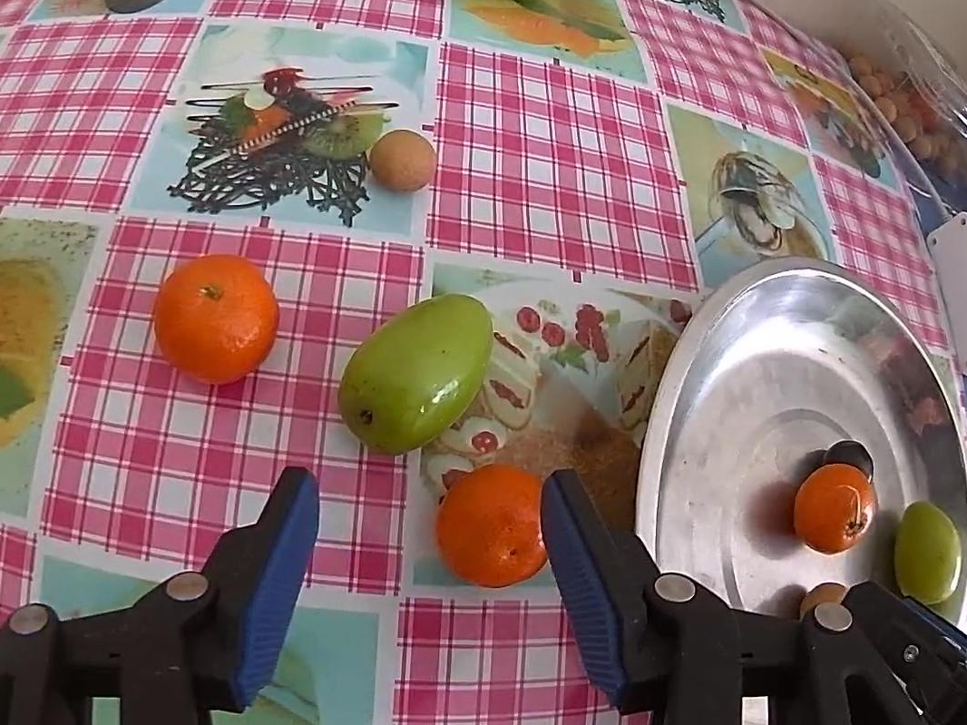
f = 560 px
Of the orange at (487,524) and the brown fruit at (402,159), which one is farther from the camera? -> the brown fruit
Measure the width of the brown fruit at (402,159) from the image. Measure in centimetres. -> 2.5 centimetres
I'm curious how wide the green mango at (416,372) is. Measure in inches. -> 1.4 inches
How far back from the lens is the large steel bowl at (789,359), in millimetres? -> 220 millimetres
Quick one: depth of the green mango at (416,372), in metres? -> 0.157 metres
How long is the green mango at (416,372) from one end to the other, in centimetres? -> 5.7 centimetres
